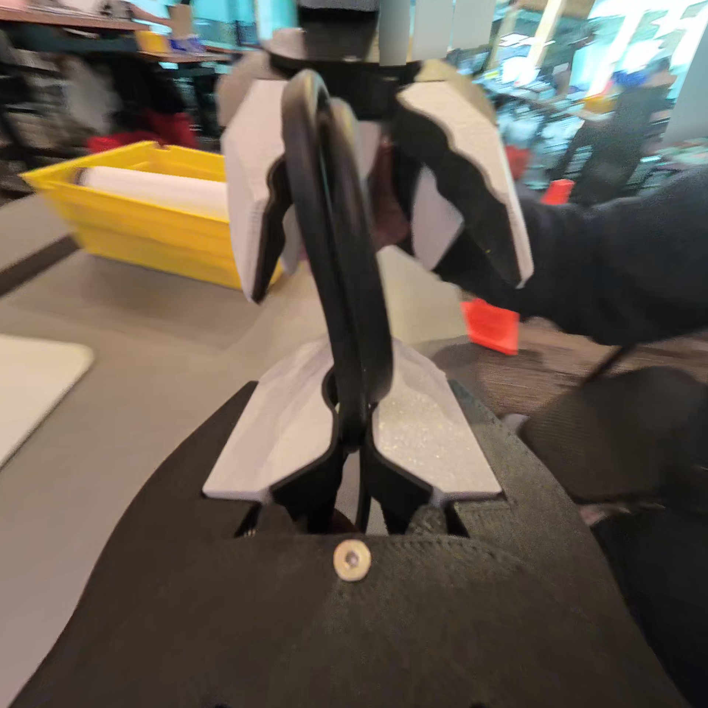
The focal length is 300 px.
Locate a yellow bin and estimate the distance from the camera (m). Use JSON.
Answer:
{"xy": [153, 226], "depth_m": 0.358}

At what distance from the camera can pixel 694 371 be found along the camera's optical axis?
1.57m

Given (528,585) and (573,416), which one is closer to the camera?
(528,585)

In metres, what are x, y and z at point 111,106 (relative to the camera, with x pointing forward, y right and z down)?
(2.532, -2.070, -2.110)

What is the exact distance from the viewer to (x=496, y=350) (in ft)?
4.75

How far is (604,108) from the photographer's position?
2781 millimetres

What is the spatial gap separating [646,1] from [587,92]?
1.34m

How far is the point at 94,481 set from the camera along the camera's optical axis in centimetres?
22.9

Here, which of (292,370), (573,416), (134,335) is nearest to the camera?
(292,370)

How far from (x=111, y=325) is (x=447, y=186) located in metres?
0.39

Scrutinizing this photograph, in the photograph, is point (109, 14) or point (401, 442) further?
point (109, 14)

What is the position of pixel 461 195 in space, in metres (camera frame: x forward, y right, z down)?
(0.100, 0.036, -0.053)

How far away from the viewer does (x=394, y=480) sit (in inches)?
2.67

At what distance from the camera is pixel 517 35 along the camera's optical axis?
426.0 centimetres

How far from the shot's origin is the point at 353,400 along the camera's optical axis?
0.250 feet

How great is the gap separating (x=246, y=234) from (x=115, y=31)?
3.09m

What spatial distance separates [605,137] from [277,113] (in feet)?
9.42

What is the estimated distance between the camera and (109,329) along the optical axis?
33.6 cm
